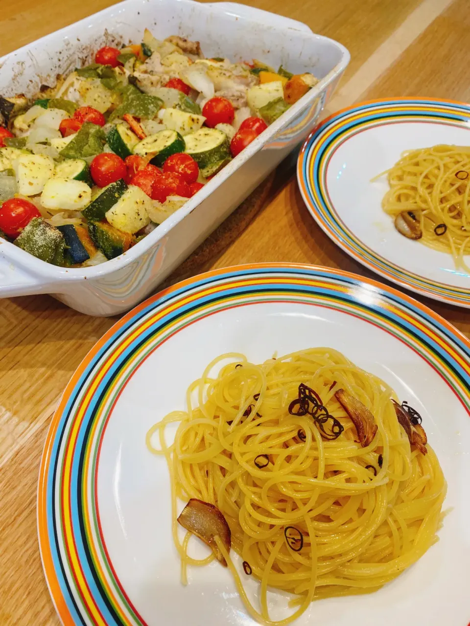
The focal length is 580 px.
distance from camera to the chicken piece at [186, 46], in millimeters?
530

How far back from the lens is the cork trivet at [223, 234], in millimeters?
444

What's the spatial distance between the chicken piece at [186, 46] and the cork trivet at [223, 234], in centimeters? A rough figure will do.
21

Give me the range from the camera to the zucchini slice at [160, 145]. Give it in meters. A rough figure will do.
0.44

